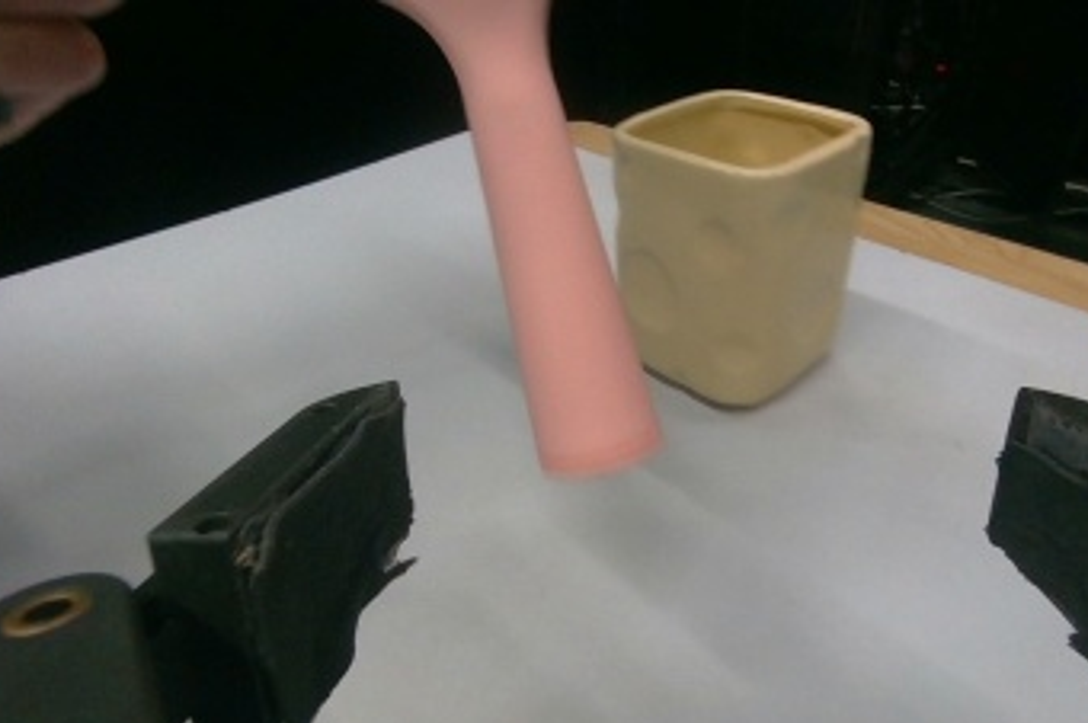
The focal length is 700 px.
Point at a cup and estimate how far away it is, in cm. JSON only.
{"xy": [702, 206], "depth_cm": 25.2}
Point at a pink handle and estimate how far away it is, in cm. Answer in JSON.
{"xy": [593, 423], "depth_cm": 14.9}
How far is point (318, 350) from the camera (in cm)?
36.0
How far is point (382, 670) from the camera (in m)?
0.218
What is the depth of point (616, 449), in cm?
15.1
